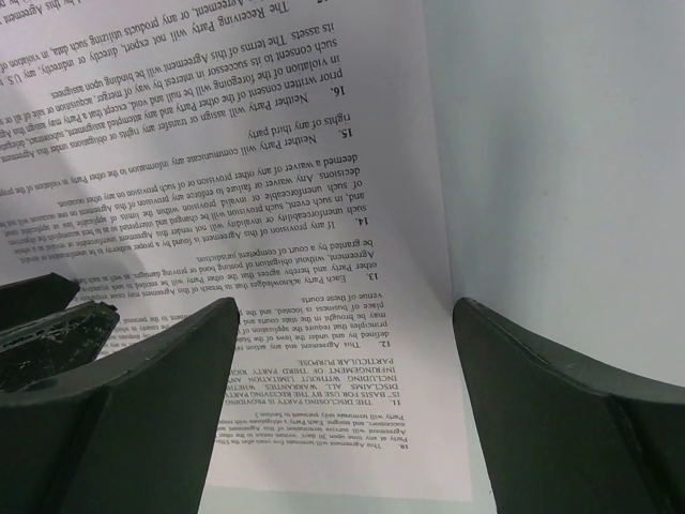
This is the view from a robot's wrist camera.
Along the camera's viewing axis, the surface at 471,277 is 15 centimetres out.
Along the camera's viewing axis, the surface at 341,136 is 13 centimetres out.
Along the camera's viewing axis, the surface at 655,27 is 11 centimetres out.
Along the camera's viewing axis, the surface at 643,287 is 13 centimetres out.
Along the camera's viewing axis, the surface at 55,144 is 16 centimetres out.
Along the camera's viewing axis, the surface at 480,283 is 15 centimetres out.
